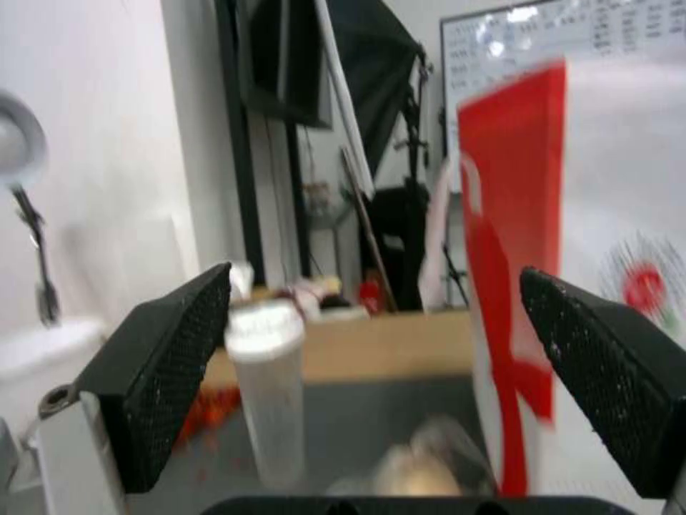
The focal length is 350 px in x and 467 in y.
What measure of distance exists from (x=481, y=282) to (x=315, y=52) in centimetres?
123.7

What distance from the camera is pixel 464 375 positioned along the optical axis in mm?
563

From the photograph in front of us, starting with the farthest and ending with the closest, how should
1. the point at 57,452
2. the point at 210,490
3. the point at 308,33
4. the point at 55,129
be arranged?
the point at 308,33 → the point at 55,129 → the point at 210,490 → the point at 57,452

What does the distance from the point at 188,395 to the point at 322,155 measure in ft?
8.999

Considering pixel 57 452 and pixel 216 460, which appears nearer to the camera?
pixel 57 452

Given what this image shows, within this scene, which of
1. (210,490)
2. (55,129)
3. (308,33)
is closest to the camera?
(210,490)

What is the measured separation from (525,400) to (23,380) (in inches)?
27.83

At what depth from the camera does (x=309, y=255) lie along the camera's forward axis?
151.9cm

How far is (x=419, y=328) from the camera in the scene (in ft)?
2.439

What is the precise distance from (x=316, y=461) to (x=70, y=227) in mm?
871

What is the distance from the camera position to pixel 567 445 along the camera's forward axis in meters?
0.207

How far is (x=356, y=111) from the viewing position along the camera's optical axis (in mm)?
1263

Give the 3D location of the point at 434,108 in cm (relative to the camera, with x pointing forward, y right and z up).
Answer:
(242.1, 63.0, 78.5)

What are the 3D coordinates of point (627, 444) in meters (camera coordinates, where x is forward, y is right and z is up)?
(0.078, 0.064, -0.032)

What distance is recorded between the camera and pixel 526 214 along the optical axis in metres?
0.207

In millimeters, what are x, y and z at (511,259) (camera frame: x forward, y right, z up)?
(226, 110, -1)

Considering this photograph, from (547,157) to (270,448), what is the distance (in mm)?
357

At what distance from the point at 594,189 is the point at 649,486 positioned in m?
0.145

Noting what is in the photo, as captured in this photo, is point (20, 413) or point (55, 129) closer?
point (20, 413)

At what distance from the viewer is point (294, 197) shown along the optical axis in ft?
4.673

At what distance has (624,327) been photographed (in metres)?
0.084

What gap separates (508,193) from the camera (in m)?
0.221
